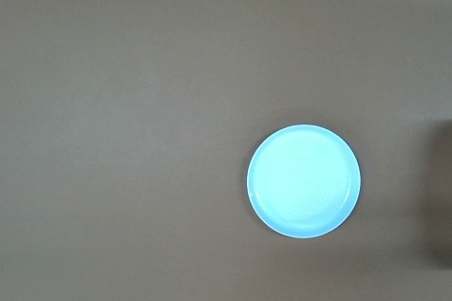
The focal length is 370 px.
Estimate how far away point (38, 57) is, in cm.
59.9
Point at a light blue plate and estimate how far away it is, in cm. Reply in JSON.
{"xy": [303, 171], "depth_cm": 61.5}
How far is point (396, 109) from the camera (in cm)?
61.5
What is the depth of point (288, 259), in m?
0.63
